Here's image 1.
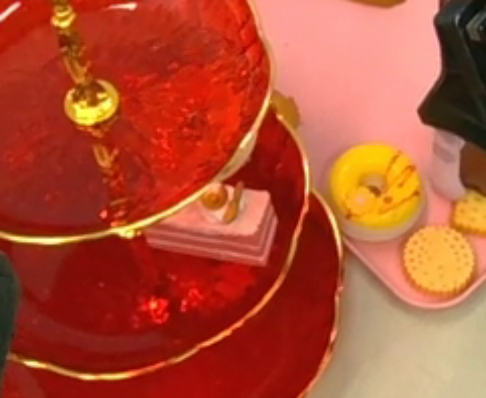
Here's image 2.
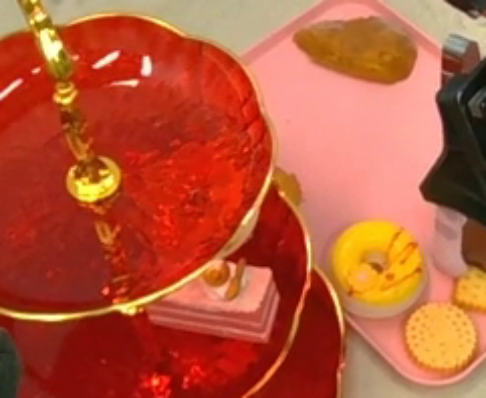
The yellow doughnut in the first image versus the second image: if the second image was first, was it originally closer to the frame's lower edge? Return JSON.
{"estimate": "yes"}
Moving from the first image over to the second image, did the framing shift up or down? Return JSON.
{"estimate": "up"}
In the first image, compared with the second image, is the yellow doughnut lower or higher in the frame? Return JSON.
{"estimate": "higher"}
